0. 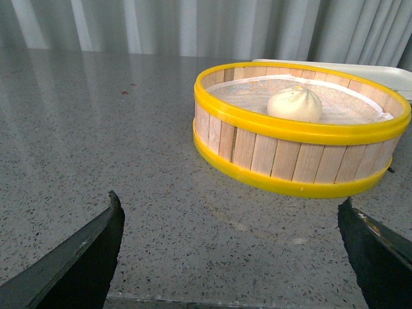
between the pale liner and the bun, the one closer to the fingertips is the bun.
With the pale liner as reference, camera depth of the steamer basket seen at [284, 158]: closer.
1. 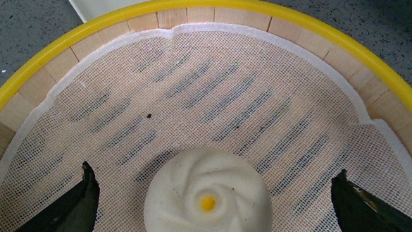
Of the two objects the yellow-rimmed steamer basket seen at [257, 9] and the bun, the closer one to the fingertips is the bun.
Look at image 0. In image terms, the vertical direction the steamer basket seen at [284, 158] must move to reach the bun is up.
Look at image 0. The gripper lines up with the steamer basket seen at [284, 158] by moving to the right.
